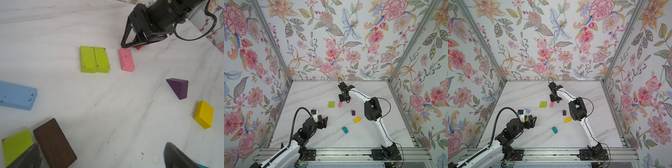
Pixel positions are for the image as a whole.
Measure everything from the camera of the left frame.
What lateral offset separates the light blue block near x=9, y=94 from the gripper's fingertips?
129 mm to the left

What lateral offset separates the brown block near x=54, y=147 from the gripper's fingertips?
59 mm to the left

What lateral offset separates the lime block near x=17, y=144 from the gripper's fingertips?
99 mm to the left

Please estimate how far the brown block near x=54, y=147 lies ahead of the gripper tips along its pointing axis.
45 mm

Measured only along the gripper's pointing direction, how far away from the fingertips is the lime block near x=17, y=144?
40 mm

